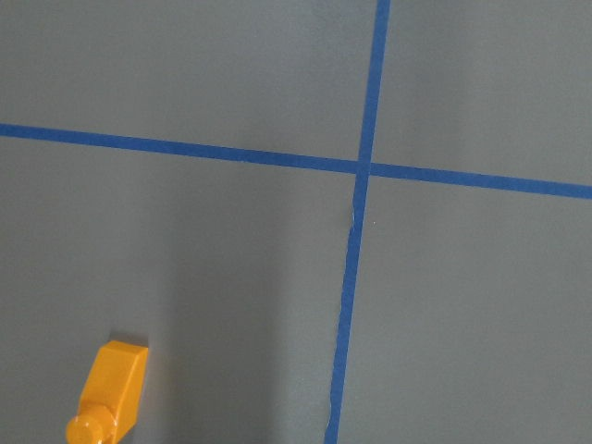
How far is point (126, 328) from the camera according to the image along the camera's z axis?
13.39 inches

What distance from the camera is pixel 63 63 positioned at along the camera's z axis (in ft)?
1.112

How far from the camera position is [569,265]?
1.063ft

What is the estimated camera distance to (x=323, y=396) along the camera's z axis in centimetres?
33.4

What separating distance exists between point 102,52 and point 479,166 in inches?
12.09

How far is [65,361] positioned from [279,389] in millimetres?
174

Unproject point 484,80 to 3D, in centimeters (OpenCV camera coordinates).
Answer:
(14.2, -10.7, 32.4)

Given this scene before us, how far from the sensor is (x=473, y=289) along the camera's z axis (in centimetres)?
32.7

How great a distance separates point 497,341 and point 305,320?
0.483ft

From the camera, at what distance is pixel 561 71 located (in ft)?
1.056

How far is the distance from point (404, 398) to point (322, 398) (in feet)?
0.209

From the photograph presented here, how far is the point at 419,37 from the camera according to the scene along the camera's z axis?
12.84 inches

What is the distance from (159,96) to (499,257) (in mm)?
291

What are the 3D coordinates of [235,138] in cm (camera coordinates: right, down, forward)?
(-4.8, -6.4, 33.4)

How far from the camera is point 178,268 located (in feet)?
1.107

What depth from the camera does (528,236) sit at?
1.066 feet

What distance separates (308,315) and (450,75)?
21.4cm

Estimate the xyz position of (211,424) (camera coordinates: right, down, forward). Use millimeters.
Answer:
(-68, 161, 338)
